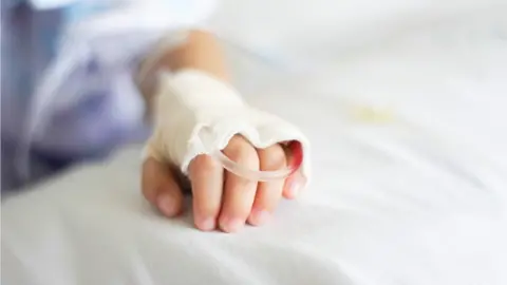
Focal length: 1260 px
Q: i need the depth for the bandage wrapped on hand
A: 678 mm
